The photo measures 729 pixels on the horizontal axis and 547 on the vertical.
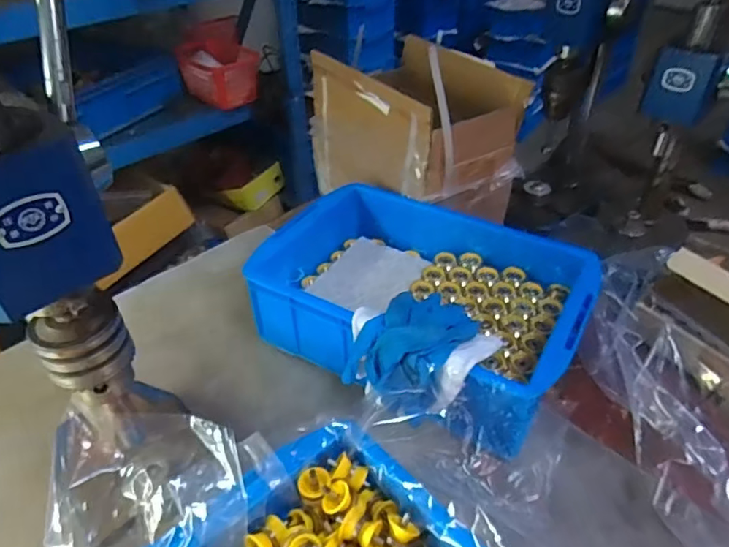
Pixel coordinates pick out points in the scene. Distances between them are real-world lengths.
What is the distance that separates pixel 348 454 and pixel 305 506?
4.9 cm

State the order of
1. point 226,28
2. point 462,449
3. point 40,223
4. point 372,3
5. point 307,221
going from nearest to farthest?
point 40,223
point 462,449
point 307,221
point 226,28
point 372,3

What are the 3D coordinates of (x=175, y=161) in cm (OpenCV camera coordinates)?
(-60.7, -36.0, 167.7)

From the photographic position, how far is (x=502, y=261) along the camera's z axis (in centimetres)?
67.0

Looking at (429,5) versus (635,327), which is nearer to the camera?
(635,327)

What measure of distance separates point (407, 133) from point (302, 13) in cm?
129.0

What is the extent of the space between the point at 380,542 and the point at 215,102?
1.14 metres

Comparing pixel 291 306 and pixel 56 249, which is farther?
pixel 291 306

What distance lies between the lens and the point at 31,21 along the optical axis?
36.22 inches

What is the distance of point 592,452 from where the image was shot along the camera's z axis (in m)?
0.53

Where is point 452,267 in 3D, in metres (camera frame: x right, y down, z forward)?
(0.111, -0.008, 0.656)

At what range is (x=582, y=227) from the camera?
67.3cm

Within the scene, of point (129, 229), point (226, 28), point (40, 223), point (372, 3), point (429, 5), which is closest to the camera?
point (40, 223)

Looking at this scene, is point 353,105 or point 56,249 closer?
point 56,249

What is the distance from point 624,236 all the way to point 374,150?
36.1cm

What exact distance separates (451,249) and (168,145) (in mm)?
865

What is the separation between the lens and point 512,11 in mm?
1896

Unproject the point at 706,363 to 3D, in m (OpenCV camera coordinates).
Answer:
(0.362, 0.095, 0.553)

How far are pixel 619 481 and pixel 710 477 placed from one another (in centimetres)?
8.7

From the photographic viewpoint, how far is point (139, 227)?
4.192 ft

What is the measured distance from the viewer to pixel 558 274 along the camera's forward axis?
2.047 ft

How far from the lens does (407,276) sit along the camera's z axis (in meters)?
0.68

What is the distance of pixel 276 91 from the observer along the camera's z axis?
149.7cm
